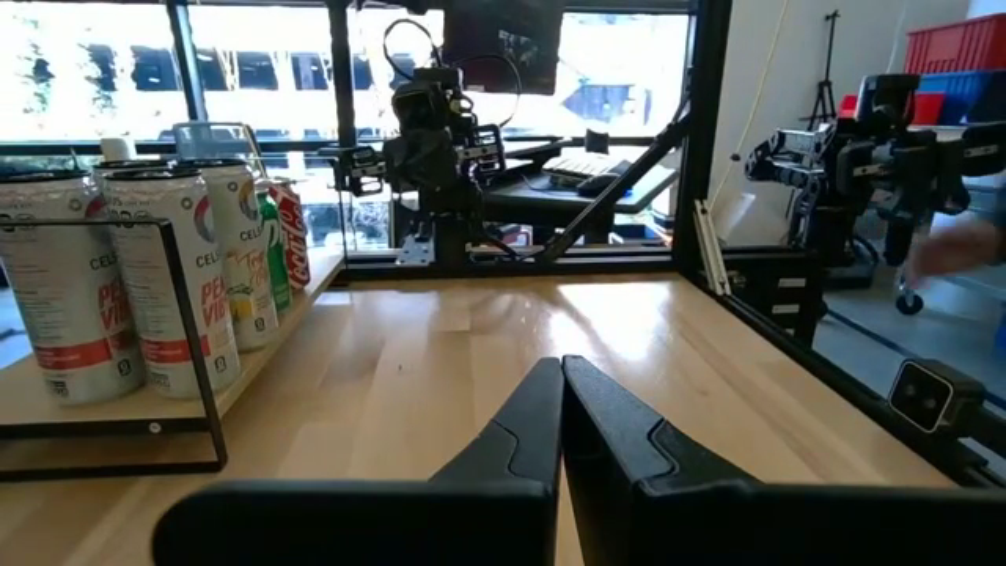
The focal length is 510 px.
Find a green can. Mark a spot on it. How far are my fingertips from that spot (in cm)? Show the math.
Where the fingertips would meet: pixel (554, 377), depth ≈ 11.0 cm
Green can: pixel (277, 235), depth ≈ 48.2 cm
Ahead = object depth - fingertip depth = 48.2 - 11.0 = 37.2 cm
Right of the fingertips ≈ -22.9 cm
Down from the fingertips ≈ -7.0 cm
Distance = sqrt(ahead^2 + right^2 + down^2) = sqrt(37.2^2 + (-22.9)^2 + (-7.0)^2) = 44.2 cm
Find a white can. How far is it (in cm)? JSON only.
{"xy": [60, 264], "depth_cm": 31.5}
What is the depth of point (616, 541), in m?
0.065
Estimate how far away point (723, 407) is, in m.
0.433
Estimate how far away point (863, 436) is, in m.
0.396
